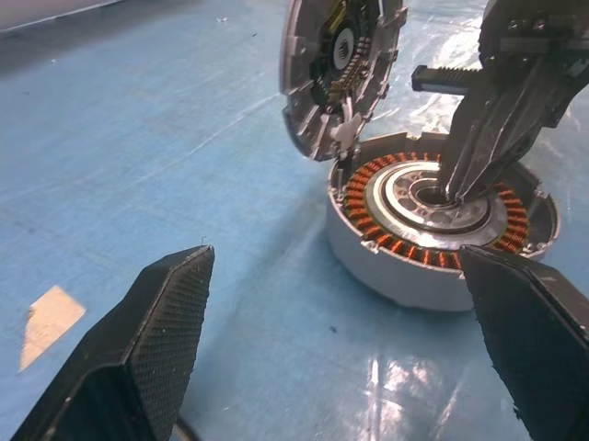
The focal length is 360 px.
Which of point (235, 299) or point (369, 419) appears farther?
point (235, 299)

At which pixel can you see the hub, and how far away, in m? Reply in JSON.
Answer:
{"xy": [433, 193], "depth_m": 0.153}

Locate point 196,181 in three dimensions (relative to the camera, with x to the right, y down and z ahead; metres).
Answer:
(-0.062, -0.026, 0.228)

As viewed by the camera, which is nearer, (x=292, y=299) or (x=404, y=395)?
(x=404, y=395)

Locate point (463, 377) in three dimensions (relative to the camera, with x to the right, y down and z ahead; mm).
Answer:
(63, 58, 134)

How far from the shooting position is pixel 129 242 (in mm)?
191

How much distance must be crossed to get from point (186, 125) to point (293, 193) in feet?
0.398

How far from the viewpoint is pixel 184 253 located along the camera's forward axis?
0.092 meters

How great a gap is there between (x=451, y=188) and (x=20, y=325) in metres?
0.187

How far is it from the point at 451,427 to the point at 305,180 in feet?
0.489

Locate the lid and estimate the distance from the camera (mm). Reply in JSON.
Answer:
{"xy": [339, 68], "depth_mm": 144}

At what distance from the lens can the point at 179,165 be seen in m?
0.242

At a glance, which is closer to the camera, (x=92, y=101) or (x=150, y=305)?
(x=150, y=305)

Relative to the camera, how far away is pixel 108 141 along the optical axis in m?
0.269

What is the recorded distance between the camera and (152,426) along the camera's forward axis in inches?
2.53

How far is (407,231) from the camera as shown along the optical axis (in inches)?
5.49

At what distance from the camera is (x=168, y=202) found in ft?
0.702

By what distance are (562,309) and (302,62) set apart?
96 millimetres

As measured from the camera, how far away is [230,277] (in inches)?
6.71
